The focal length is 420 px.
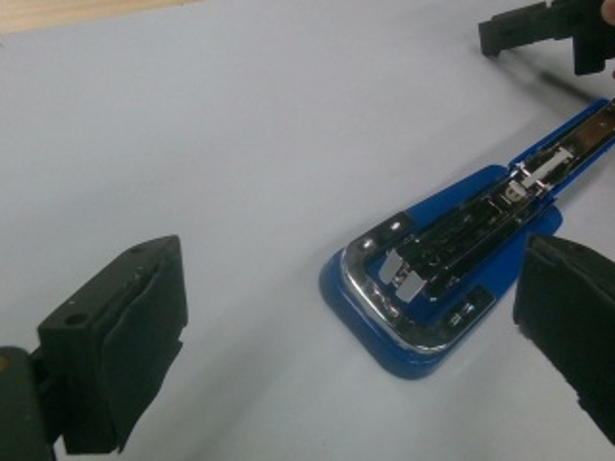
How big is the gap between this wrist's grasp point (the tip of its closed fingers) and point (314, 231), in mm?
74

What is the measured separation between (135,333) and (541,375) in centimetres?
16.0

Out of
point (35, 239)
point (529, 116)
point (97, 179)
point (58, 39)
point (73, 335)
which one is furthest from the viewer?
point (529, 116)

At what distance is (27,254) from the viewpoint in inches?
5.96

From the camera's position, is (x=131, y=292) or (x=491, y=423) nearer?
(x=131, y=292)

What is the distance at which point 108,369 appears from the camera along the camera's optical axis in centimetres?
6.6

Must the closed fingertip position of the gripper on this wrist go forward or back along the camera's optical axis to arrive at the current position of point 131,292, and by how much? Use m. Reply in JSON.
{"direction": "back", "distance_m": 0.040}

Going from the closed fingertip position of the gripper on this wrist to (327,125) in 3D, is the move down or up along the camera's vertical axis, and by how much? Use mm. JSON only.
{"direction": "up", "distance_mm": 66}

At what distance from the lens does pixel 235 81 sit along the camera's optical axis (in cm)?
24.0

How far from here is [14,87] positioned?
200 mm

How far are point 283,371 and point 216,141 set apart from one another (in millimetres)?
118

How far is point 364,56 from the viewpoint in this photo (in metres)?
0.289

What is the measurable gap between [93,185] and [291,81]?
13.2cm

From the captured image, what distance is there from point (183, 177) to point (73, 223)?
0.160ft

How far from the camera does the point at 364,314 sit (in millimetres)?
154

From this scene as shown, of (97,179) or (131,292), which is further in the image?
(97,179)

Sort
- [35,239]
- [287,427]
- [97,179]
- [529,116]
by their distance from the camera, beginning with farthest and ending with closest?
[529,116] > [97,179] > [35,239] > [287,427]

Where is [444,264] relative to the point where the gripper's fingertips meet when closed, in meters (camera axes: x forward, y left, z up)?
(0.034, -0.038, -0.004)

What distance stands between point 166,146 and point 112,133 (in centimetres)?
2.6

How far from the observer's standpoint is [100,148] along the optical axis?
0.619 ft

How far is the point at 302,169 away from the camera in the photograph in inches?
8.20

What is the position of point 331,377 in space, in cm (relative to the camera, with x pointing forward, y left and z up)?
(14.8, -0.9, -5.2)

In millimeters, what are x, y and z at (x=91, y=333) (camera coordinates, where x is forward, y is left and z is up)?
(63, 32, -15)

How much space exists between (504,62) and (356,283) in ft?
0.896

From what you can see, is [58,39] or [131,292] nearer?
[131,292]

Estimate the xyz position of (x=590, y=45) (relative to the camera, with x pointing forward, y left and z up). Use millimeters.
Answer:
(277, -191, 125)

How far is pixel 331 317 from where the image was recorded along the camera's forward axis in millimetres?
162
